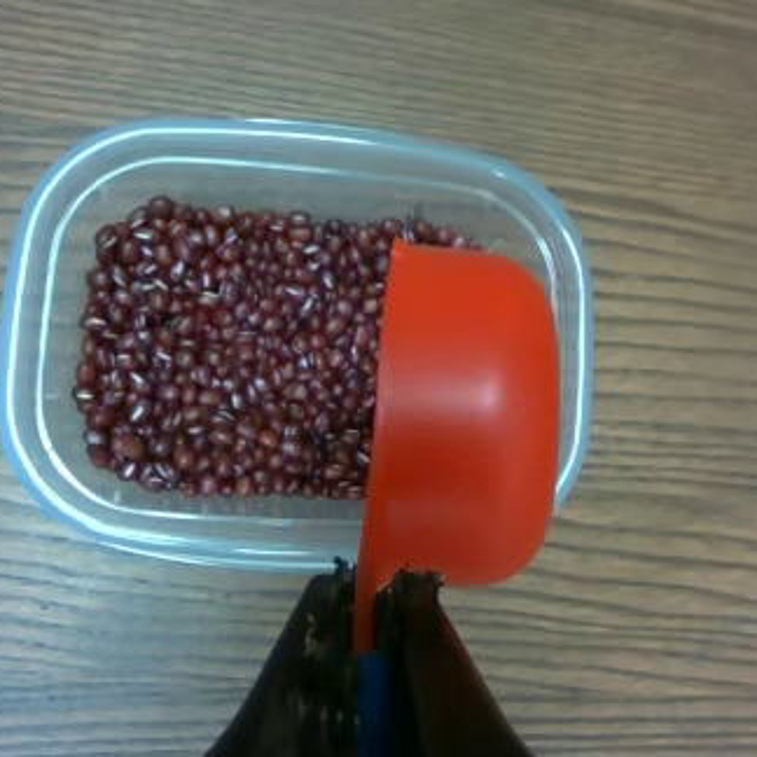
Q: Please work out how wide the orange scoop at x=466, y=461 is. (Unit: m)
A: 0.029
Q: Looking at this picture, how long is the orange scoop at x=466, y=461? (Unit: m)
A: 0.054
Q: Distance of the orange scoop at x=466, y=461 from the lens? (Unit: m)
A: 0.113
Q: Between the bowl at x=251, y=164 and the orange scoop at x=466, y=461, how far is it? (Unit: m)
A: 0.132
